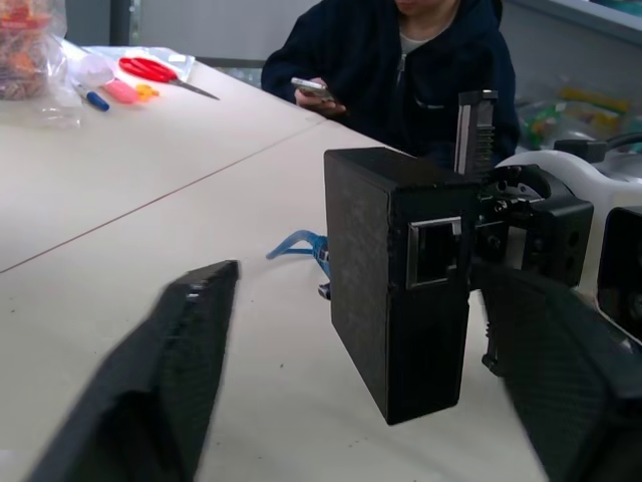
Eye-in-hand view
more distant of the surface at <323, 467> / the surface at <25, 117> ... the surface at <25, 117>
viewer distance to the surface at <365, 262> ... 10.8 cm
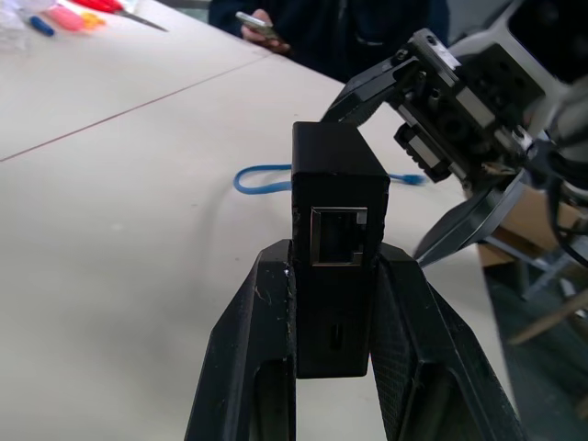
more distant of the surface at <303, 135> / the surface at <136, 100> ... the surface at <136, 100>
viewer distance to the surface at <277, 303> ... 6.8 cm
